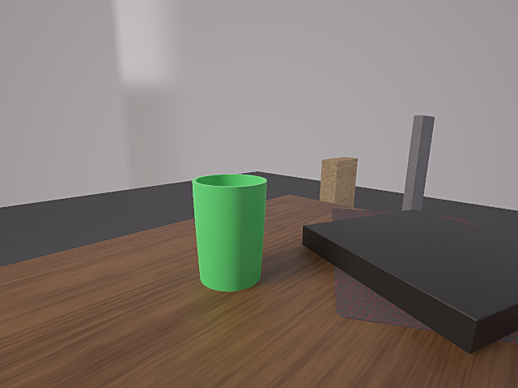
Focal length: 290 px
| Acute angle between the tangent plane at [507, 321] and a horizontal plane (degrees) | 90 |
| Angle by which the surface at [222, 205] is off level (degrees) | 88 |
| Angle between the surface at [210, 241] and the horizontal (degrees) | 87 |
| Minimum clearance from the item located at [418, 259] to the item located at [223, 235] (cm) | 7.9 |
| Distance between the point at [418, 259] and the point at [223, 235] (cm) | 19.0 |
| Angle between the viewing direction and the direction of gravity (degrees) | 77 |
